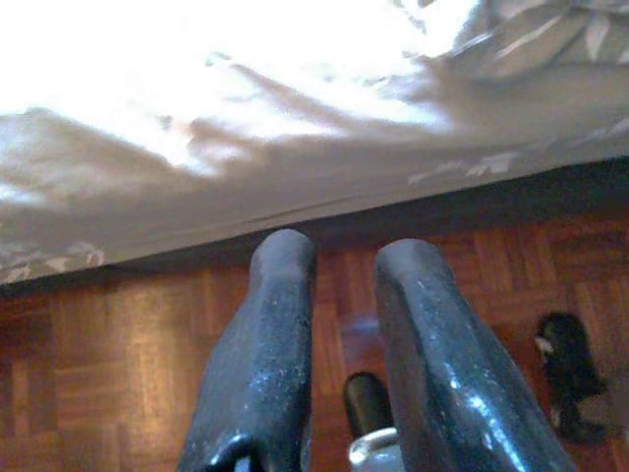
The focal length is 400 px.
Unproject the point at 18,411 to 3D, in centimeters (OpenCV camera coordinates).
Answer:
(-54.6, 31.9, 71.9)

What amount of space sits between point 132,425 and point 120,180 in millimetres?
587

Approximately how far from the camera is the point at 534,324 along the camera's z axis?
0.67m

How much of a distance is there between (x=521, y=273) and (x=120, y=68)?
65.1cm

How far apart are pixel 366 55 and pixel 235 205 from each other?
162 millimetres

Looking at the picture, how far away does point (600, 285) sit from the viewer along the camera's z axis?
66.7 cm

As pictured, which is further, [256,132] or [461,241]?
[461,241]

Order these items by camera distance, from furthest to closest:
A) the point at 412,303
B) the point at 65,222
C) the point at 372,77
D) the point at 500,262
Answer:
the point at 500,262, the point at 65,222, the point at 372,77, the point at 412,303

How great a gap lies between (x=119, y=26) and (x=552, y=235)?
2.251ft

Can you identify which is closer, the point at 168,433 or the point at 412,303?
the point at 412,303

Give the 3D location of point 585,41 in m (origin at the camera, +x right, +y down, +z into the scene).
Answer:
(0.179, -0.130, 0.262)

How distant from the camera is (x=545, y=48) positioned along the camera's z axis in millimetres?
255

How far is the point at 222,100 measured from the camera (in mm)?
281

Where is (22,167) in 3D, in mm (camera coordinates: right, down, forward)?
(-220, -51, 292)

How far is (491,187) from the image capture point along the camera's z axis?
41.1 cm

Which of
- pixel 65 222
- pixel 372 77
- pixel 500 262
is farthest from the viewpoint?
pixel 500 262

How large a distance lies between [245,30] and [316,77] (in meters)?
0.06

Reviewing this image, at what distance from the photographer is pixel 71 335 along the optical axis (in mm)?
720

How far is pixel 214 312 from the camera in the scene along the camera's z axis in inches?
28.11

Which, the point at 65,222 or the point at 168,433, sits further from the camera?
the point at 168,433

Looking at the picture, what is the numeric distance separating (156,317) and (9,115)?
0.50 m

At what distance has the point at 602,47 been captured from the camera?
263 mm

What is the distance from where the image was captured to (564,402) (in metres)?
0.62
